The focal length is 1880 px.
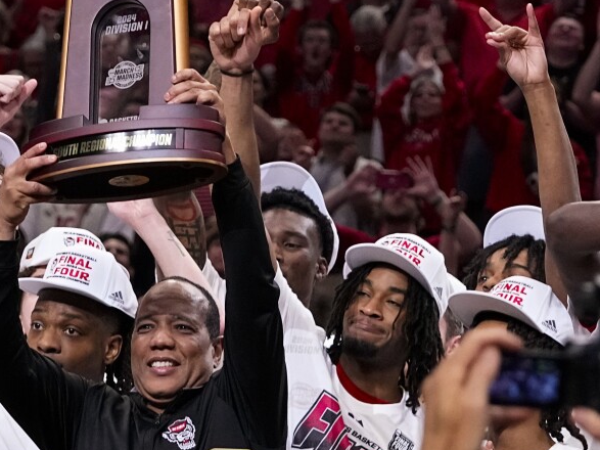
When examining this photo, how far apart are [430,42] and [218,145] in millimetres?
6188

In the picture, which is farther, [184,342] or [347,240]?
[347,240]

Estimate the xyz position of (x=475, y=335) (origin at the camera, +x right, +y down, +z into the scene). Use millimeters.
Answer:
(248, 157, 2690)

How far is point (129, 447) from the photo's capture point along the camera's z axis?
4804mm

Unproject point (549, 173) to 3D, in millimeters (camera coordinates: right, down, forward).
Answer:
(705, -146, 5416)

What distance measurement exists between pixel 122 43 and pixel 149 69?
156 millimetres

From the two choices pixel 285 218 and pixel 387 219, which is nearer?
pixel 285 218

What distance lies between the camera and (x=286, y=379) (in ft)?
15.5

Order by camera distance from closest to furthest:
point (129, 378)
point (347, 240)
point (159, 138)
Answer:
point (159, 138), point (129, 378), point (347, 240)

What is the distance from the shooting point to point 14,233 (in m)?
4.63

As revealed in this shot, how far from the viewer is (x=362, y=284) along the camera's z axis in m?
5.82

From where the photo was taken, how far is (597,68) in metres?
10.2

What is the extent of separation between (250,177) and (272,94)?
561cm

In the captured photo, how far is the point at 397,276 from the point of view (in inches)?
229

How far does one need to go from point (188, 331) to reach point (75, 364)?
84cm

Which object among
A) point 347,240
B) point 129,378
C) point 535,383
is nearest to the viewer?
point 535,383

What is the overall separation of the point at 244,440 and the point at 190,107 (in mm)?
872

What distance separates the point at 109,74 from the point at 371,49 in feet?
20.2

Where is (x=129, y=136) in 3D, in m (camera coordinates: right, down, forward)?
(-0.40, -0.21, 4.40)

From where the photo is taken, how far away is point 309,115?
10.4 metres

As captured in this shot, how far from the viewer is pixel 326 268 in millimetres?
6909

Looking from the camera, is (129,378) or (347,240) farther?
(347,240)

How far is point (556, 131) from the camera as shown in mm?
5408
